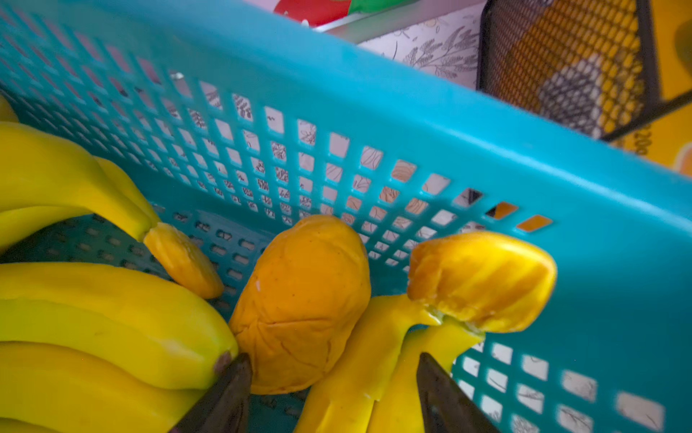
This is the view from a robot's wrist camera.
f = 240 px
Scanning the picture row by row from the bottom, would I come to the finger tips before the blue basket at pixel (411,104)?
Yes
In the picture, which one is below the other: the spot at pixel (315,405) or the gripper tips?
The spot at pixel (315,405)
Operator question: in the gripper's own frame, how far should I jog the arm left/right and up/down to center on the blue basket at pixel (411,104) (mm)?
Right by 20 mm; up by 86 mm
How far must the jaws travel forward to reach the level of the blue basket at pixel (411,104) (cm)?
0.5 cm
